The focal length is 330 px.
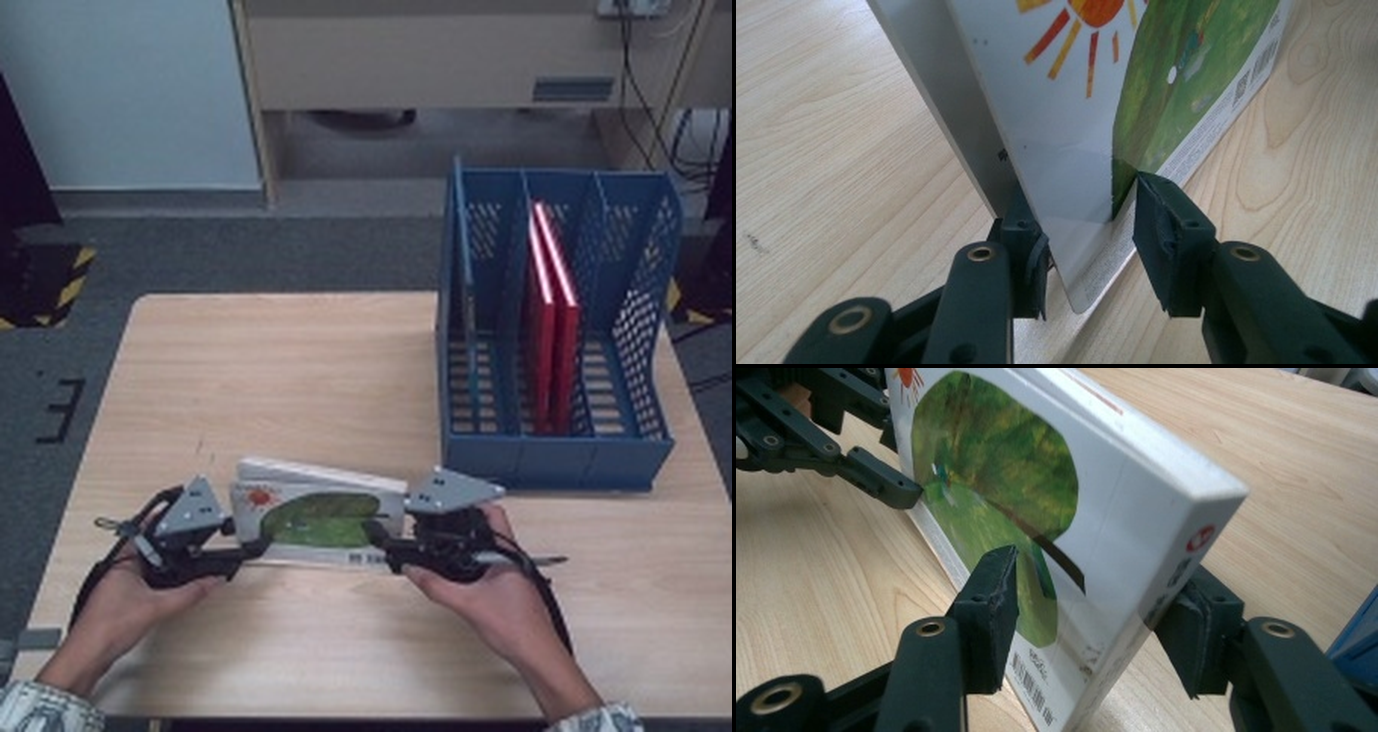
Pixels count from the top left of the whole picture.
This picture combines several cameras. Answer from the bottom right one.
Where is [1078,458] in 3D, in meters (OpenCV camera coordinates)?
(0.005, -0.019, 0.069)

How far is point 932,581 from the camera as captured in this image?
0.20 meters

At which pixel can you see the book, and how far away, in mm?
(1039, 482), 82 mm

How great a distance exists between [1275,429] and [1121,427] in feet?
1.04

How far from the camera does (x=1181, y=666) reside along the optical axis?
7.9 cm

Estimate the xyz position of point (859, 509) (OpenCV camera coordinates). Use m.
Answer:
(-0.147, -0.030, 0.244)

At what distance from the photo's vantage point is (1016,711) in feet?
0.50

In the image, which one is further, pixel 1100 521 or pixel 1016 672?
pixel 1016 672

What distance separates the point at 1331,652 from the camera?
159mm

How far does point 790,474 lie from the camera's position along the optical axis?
275 mm

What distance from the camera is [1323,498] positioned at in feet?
0.78

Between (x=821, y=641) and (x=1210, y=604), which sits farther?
(x=821, y=641)

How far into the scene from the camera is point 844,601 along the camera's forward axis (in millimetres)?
192

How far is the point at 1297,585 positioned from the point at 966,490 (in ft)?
0.63

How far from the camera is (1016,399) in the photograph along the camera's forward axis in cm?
8.1

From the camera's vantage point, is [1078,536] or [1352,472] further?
[1352,472]

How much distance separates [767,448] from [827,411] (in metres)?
0.07

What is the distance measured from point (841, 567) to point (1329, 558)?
1.009 feet
